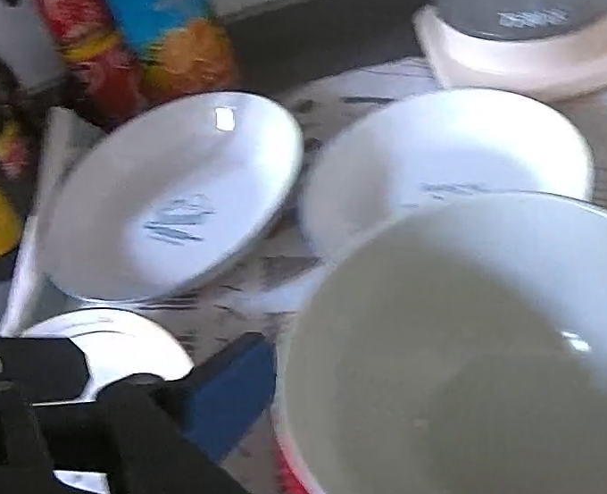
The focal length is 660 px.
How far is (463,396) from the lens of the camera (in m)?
0.292

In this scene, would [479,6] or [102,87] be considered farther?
[102,87]

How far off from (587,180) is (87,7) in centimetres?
42.1

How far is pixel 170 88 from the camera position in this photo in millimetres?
548

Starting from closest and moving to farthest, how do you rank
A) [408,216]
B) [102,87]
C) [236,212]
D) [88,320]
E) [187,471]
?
[187,471] → [408,216] → [88,320] → [236,212] → [102,87]

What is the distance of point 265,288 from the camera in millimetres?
419

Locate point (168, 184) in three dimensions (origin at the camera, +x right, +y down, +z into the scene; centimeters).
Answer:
(-10.8, -4.7, 51.9)

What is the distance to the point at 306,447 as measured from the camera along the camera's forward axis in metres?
0.241

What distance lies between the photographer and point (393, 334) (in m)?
0.285

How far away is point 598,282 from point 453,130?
0.677 feet

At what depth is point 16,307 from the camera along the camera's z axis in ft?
1.471

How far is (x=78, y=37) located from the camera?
1.742 feet

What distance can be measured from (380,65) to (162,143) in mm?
191

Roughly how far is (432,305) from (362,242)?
0.145 feet

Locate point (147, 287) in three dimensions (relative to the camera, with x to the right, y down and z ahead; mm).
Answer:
(-107, 28, 448)

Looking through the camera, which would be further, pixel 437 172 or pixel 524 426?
pixel 437 172

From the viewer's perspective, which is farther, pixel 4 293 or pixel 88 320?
pixel 4 293

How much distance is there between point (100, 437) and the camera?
0.089 m

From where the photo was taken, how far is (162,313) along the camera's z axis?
431mm

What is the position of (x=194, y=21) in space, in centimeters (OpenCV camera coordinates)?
(-9.4, -17.8, 51.4)

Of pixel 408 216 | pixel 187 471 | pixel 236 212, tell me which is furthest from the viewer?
pixel 236 212

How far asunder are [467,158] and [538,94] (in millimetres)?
73

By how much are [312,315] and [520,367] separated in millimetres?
102
